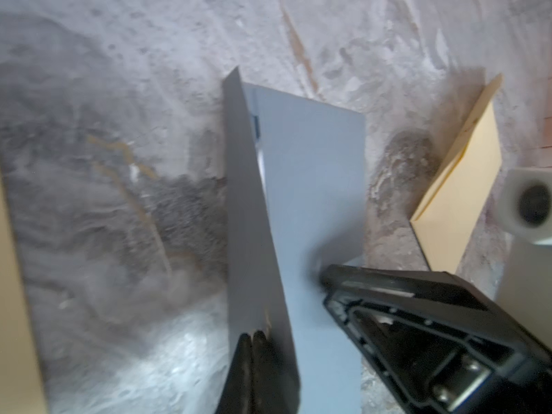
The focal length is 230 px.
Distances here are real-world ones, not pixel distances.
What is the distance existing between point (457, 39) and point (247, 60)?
0.844 ft

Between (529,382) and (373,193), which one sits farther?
(373,193)

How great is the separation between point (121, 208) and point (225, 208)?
0.149ft

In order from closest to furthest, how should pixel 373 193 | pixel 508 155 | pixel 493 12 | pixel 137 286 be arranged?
1. pixel 137 286
2. pixel 373 193
3. pixel 493 12
4. pixel 508 155

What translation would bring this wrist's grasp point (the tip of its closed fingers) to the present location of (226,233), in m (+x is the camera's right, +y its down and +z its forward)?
(-0.017, -0.039, 0.022)

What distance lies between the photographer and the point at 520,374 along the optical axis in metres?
0.110

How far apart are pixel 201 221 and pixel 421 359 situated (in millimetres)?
134

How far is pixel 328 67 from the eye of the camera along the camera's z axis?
6.07 inches

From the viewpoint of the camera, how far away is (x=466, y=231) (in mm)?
292

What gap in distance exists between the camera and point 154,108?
3.74 inches

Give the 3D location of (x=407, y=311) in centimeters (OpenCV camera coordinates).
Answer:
(6.7, 5.0, 12.5)

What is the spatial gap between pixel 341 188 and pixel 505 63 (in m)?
0.356

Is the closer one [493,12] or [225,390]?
[225,390]

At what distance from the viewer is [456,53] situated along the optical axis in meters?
0.258

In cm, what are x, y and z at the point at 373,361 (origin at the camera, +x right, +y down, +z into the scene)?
(5.3, 8.0, 13.3)

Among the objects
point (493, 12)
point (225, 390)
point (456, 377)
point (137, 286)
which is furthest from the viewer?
point (493, 12)

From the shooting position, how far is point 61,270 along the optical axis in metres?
0.079

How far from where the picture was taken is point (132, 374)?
9.4 centimetres

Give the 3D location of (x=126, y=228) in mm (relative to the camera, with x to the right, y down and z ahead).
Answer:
(-62, 8, 90)

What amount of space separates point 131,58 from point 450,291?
19.8 centimetres

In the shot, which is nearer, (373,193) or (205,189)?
(205,189)

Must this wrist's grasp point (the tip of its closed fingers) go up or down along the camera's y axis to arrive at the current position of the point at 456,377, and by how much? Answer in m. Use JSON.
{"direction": "down", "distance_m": 0.023}

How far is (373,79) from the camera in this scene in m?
0.181

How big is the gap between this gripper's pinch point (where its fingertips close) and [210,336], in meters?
0.033

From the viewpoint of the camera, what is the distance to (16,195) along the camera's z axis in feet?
0.233

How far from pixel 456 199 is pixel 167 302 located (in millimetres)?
300

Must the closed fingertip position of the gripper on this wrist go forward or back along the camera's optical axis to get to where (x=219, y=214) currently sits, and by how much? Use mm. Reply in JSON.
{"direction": "forward", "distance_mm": 20}
